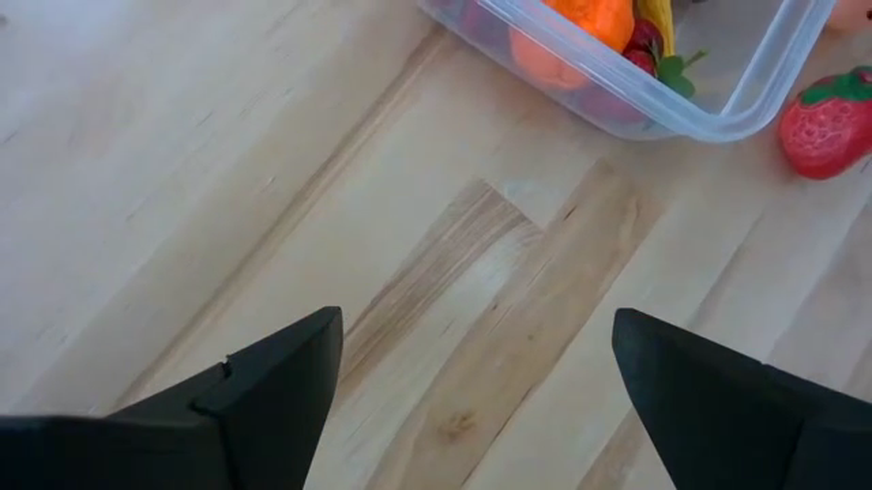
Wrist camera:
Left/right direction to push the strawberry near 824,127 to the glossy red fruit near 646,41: left.
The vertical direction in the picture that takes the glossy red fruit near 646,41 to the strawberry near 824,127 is down.
